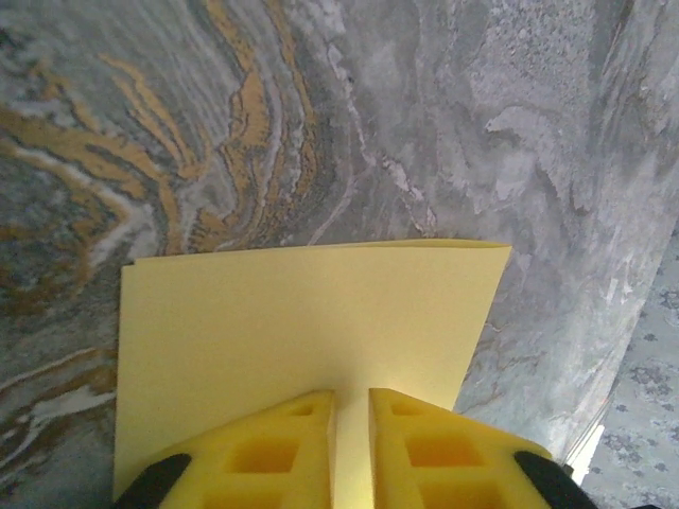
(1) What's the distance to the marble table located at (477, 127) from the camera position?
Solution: 10.1cm
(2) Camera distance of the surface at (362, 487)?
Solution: 11.5cm
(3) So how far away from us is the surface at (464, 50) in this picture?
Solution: 8.7cm
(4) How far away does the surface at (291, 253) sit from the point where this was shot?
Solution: 7.0cm
